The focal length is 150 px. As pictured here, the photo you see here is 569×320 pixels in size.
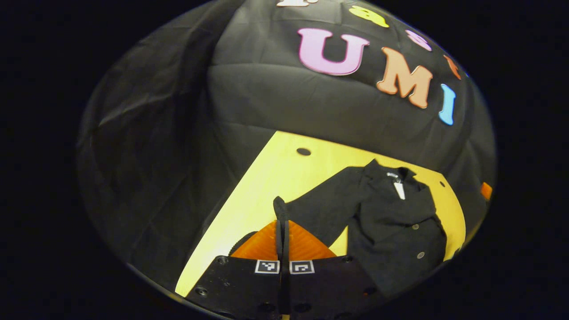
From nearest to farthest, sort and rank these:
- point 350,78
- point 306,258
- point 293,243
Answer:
point 306,258 → point 293,243 → point 350,78

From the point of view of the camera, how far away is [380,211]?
26.0 cm

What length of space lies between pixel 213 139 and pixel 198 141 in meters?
0.098

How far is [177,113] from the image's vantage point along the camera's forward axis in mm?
415

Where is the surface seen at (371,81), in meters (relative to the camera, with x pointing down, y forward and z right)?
(-0.393, 0.420, 0.372)

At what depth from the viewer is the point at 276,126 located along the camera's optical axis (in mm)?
631

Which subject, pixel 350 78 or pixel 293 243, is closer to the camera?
pixel 293 243

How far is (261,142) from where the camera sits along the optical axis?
2.244 feet

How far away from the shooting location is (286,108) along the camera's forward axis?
0.580m

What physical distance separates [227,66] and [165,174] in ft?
2.043

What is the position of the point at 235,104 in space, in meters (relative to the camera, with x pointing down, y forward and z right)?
(-0.314, 0.595, -0.236)

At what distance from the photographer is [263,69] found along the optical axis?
0.492 m

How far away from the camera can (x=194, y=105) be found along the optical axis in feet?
1.665

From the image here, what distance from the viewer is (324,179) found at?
36.7 centimetres

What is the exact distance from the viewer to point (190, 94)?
1.479ft

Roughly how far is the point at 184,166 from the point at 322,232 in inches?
24.92

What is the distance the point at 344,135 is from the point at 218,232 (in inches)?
24.67

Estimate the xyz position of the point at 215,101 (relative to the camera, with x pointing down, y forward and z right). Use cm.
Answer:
(-35.2, 59.5, -35.0)

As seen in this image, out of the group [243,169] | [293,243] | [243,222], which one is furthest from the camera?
[243,169]

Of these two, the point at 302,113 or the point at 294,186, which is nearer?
the point at 294,186

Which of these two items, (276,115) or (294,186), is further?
(276,115)

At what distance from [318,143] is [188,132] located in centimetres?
58.7

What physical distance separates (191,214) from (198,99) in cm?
67.1
